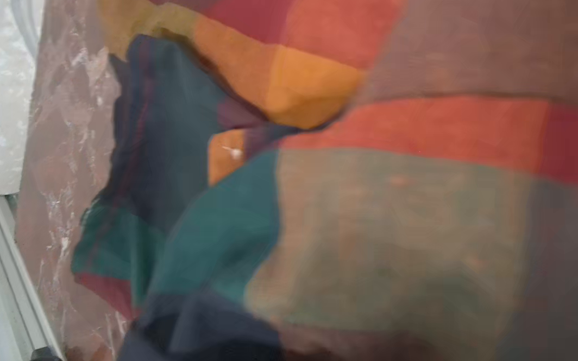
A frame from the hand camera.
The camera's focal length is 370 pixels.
### Looking at this photo, what's the depth of the surface at [316, 5]?
a) 26 millimetres b) 54 millimetres c) 113 millimetres d) 239 millimetres
c

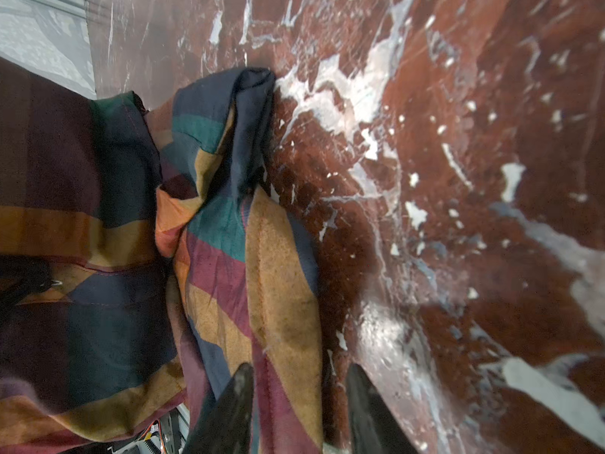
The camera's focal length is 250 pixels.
### Looking at this photo, what's the depth of the surface at [576, 46]?
a) 100 millimetres b) 64 millimetres
b

